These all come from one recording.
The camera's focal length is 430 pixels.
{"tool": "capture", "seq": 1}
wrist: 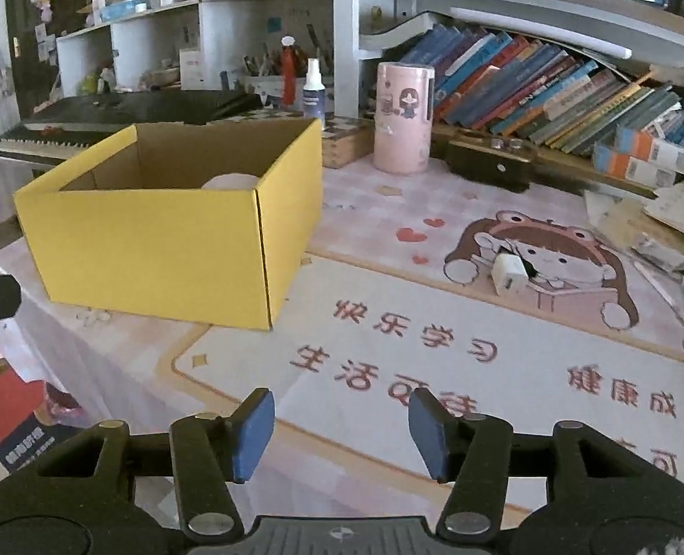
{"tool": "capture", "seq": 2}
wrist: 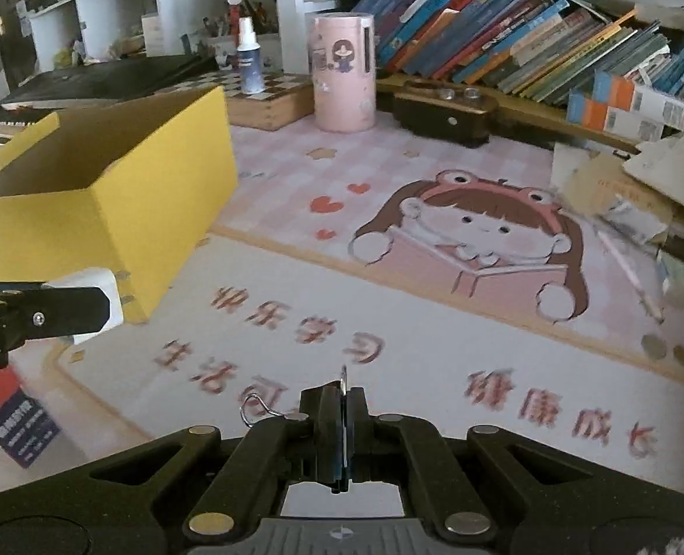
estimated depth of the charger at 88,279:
6.5 in.
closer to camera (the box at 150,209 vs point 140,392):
Point 140,392.
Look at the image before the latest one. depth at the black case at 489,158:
23.5 in.
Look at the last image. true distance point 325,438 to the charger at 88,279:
5.1 in.
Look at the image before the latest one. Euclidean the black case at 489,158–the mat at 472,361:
15.4 in.
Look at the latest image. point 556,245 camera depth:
14.6 in.
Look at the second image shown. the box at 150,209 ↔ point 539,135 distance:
21.0 in.
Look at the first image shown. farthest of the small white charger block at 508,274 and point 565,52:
Point 565,52.
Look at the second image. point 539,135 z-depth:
22.5 in.
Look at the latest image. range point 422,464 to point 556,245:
14.0 in.
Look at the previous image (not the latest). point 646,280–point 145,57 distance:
55.2 in.
